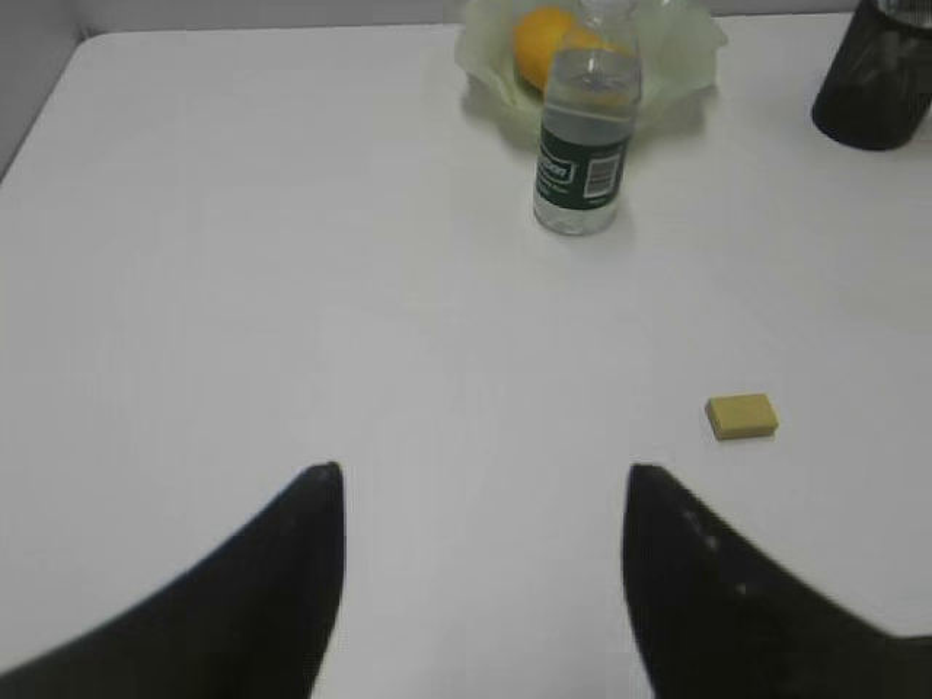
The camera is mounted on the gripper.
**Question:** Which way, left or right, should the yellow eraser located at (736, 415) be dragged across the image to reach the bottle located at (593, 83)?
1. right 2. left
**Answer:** 2

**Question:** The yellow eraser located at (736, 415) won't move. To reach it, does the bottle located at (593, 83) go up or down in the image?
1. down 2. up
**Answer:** 1

